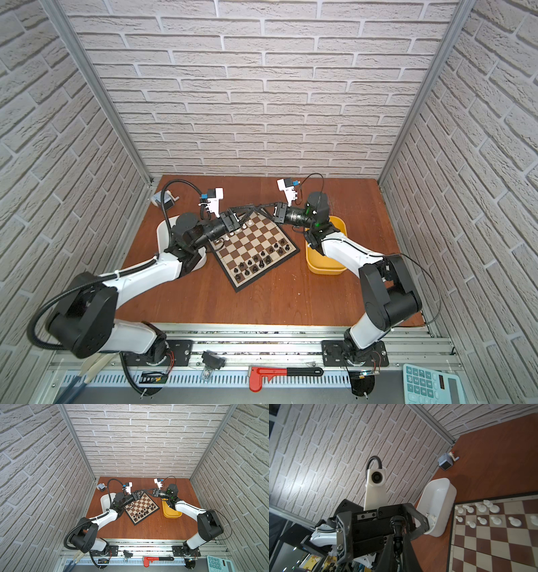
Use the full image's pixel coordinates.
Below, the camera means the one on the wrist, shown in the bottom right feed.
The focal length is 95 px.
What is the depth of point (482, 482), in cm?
33.8
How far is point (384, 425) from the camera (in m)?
0.606
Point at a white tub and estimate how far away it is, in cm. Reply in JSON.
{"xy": [438, 497], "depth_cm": 50.2}
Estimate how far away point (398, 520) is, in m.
0.106
